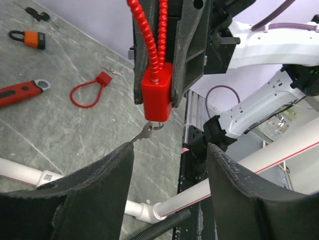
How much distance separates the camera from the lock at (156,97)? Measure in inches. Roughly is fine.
Approximately 6 inches
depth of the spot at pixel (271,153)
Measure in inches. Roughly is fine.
Approximately 10 inches
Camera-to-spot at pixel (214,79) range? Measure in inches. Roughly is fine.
Approximately 32 inches
